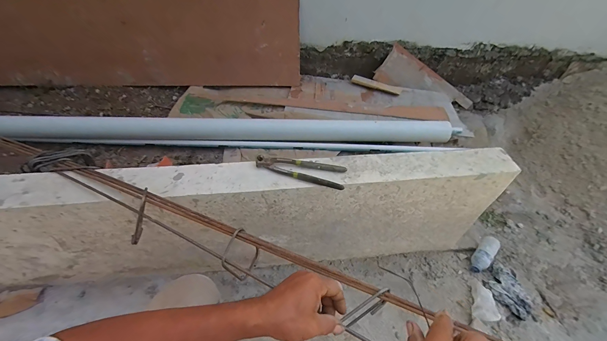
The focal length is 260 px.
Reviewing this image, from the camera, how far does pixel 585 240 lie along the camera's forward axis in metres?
1.057

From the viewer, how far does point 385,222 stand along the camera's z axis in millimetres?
781

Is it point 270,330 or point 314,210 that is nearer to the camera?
point 270,330

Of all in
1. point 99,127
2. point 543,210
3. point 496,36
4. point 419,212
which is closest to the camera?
point 419,212

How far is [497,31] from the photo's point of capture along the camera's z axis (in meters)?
1.264

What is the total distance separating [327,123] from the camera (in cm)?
103.5

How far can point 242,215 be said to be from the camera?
2.178 ft

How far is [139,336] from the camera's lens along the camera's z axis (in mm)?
304

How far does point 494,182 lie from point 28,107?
6.168 ft

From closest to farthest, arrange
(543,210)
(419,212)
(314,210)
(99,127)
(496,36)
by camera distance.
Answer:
(314,210) → (419,212) → (99,127) → (543,210) → (496,36)

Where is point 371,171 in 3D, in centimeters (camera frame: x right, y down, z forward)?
(17.1, 0.3, 65.2)

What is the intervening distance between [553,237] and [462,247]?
1.417 feet

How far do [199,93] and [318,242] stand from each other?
34.77 inches

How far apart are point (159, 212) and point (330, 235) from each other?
0.475 m

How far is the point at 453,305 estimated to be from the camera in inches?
33.85

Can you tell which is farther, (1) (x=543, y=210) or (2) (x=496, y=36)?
(2) (x=496, y=36)

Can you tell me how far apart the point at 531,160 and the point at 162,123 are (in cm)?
167.0

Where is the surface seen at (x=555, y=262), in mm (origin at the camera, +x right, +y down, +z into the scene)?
(980, 357, 1016)

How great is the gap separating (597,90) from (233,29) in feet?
5.743

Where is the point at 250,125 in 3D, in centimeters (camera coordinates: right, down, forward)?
(-21.0, -17.8, 103.7)

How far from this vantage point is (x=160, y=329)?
12.28 inches

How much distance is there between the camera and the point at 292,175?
0.620 meters

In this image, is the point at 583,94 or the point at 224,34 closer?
the point at 224,34
